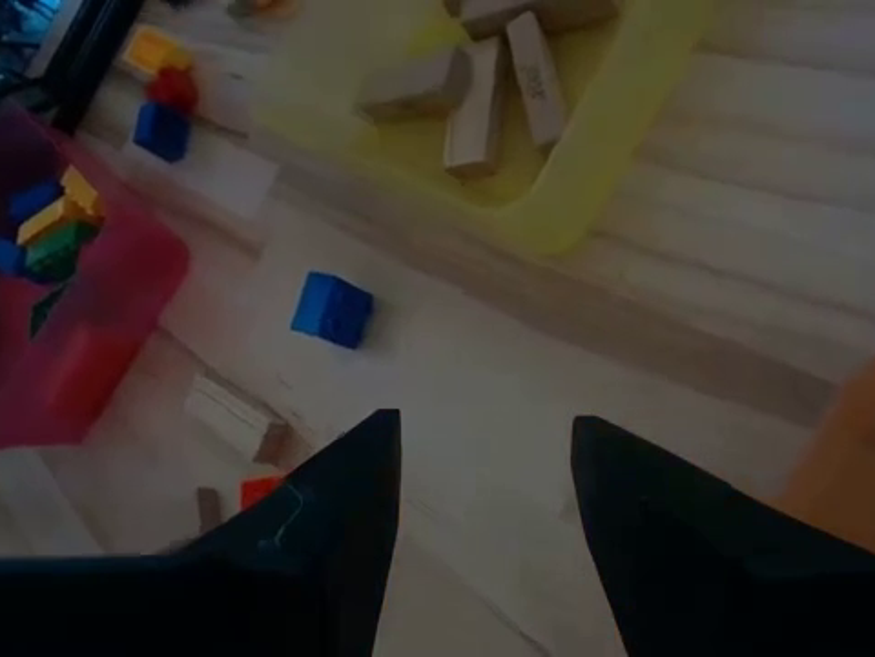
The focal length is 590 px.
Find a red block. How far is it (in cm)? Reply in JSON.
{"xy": [170, 90], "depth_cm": 45.5}
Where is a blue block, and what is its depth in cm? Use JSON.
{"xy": [163, 126], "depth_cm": 43.8}
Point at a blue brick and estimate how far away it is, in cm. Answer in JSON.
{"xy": [28, 201], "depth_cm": 49.0}
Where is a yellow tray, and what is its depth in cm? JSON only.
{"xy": [535, 207], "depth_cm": 22.1}
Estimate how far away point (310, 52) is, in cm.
32.4
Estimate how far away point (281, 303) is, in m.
0.356
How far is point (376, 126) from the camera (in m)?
0.354
